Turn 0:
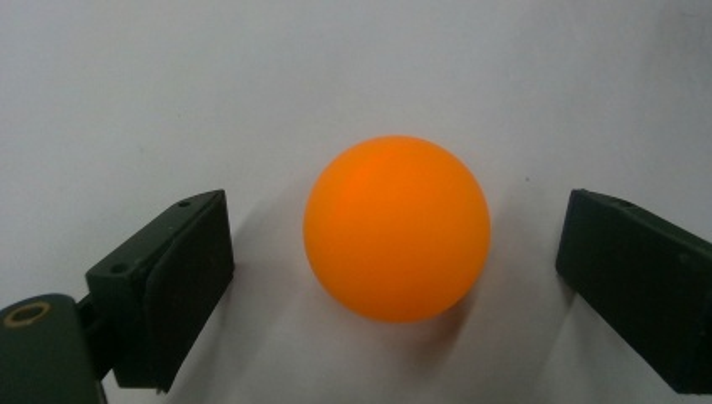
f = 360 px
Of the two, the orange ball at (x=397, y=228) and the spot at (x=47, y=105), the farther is the spot at (x=47, y=105).
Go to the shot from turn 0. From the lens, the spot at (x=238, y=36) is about 13.5 cm away.
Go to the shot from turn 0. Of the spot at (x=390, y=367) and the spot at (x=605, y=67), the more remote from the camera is the spot at (x=605, y=67).
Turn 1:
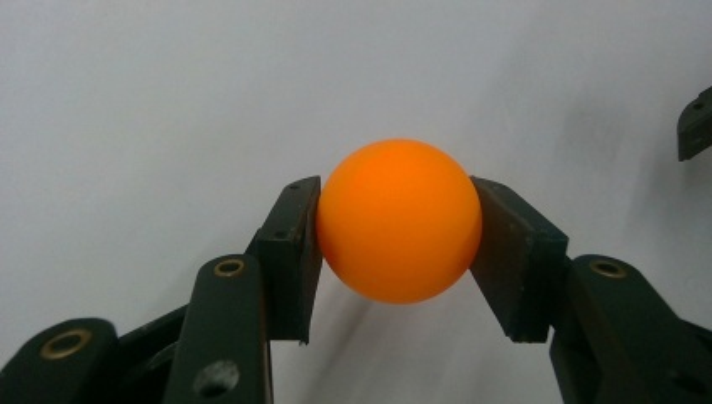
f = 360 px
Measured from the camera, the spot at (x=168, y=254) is 14.2 cm away.
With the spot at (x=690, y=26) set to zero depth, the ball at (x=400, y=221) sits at -15.2 cm.
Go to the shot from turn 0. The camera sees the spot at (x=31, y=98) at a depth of 12.3 cm.
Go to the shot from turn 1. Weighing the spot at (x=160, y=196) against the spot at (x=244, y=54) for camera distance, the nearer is the spot at (x=160, y=196).
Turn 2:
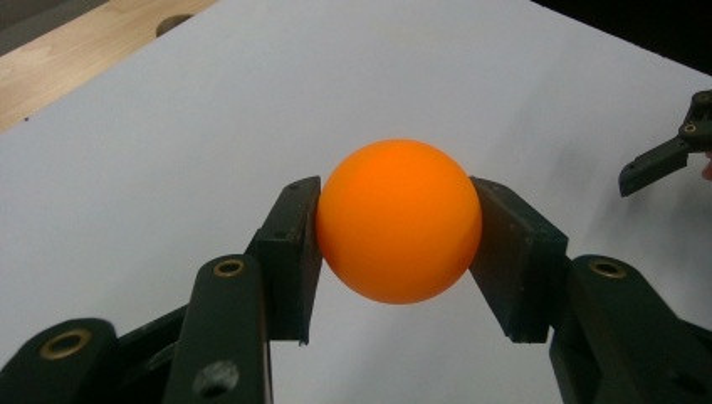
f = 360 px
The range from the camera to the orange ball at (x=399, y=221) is 8.2 cm.
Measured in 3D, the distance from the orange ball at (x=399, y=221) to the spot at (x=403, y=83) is 24.9 cm.
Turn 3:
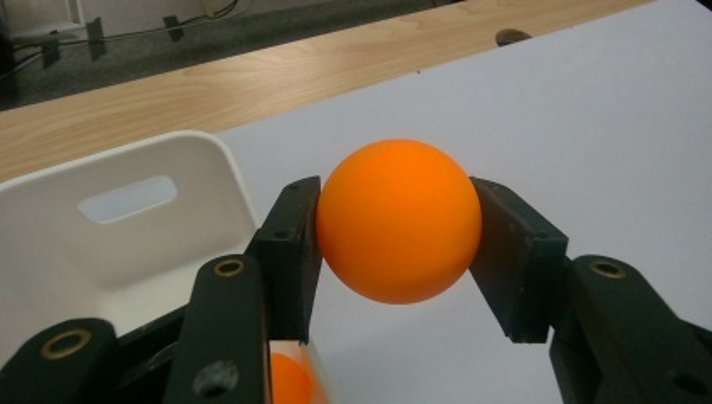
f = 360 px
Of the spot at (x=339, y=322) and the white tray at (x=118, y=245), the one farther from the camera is the spot at (x=339, y=322).
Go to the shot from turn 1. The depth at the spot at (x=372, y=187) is 8.3 cm.
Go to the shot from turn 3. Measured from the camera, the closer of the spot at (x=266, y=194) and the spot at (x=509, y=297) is the spot at (x=509, y=297).
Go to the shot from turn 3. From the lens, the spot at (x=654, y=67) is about 37.2 cm away.
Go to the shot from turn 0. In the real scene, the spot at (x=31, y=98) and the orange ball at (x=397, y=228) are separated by 13.7 cm, point to point.
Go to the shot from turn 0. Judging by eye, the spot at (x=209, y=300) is 7.7 cm from the camera.
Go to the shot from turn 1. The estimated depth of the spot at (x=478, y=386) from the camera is 12.2 cm.
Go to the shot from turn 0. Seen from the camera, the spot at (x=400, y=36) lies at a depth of 13.5 cm.
